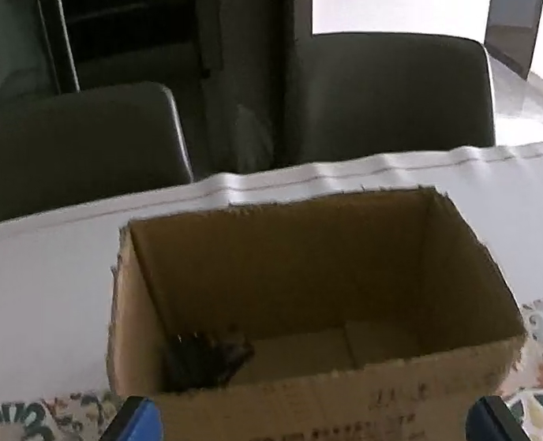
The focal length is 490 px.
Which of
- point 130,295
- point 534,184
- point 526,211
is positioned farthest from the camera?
point 534,184

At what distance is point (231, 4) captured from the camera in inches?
58.52

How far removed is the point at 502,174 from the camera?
0.630 meters

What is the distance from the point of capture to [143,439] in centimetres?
9.6

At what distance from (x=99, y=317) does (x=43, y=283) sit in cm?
10.0

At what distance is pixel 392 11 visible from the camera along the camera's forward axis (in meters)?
1.370

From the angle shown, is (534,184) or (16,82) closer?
(534,184)

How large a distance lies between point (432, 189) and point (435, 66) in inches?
21.26

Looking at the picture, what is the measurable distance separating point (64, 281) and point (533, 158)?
0.673 metres

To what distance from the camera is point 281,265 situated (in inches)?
14.76

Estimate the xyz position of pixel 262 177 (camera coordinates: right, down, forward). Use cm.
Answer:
(-1.2, -5.7, 64.0)

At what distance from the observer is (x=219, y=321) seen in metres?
0.407

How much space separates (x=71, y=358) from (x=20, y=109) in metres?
0.401

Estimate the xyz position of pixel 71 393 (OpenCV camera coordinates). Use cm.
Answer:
(-18.7, 15.3, 39.9)

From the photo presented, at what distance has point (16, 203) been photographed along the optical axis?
0.650 m

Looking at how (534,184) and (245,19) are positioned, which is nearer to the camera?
(534,184)

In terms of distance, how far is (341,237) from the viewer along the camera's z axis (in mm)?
366

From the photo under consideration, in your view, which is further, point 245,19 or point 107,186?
point 245,19

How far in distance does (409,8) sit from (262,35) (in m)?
0.491

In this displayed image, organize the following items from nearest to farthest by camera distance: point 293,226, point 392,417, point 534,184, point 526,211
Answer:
1. point 392,417
2. point 293,226
3. point 526,211
4. point 534,184

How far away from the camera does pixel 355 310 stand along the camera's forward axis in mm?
422

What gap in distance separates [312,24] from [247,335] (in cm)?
115.7

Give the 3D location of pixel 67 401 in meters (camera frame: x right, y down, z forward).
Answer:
(-0.189, 0.159, 0.392)
